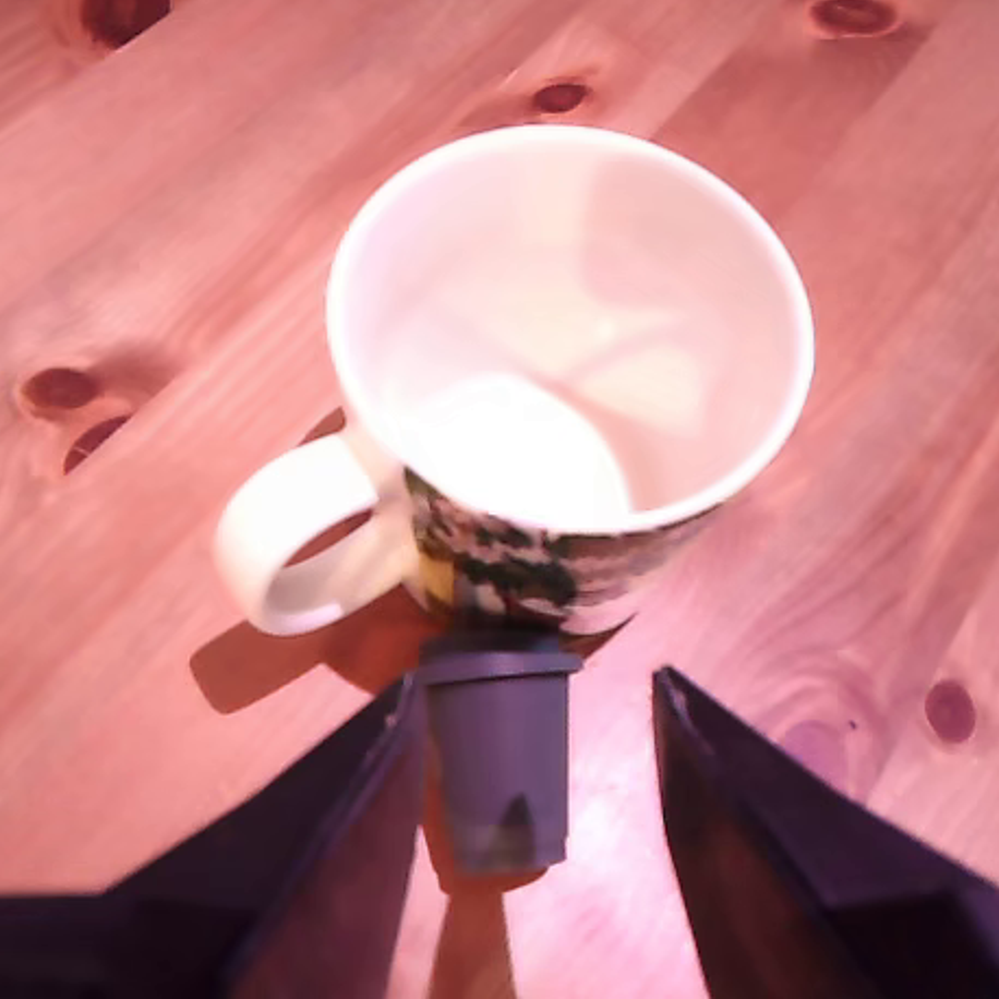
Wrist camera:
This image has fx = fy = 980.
How wide must the gripper open to fit around the mug? Answer: 69 millimeters
What's the overall length of the mug? Answer: 100 millimeters
